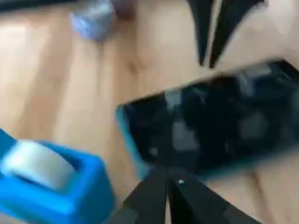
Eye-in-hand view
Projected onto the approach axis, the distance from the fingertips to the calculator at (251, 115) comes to 15.8cm.
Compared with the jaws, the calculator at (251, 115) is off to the right.
